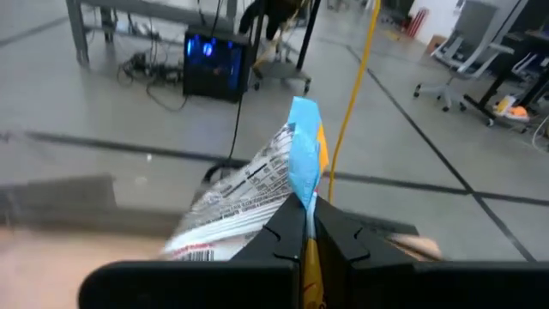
Prompt: Quick one: depth of the food packet at column 249, row 202?
A: 0.19 m
B: 0.12 m
C: 0.08 m
Response: B

Prompt: Is the spot at pixel column 196, row 143 further away from the camera than the spot at pixel column 61, row 267?
A: No
B: Yes
Response: B

Prompt: the depth at the spot at pixel column 145, row 69?
A: 2.29 m
B: 1.15 m
Response: A

Prompt: Give me the range from the camera to the spot at pixel column 339, row 112.
A: 1.32 m
B: 2.60 m
Response: B

Prompt: How far is the spot at pixel column 385, row 107 from me, looking through this camera?
A: 2.95 m
B: 1.48 m
Response: A

Prompt: Distance of the spot at pixel column 37, row 127 from the lens?
A: 10.27 m
B: 2.89 m
C: 1.53 m
D: 5.45 m
Response: C

Prompt: What's the distance to the spot at pixel column 451, row 223 from the camera position?
A: 1.73 m
B: 3.44 m
Response: A

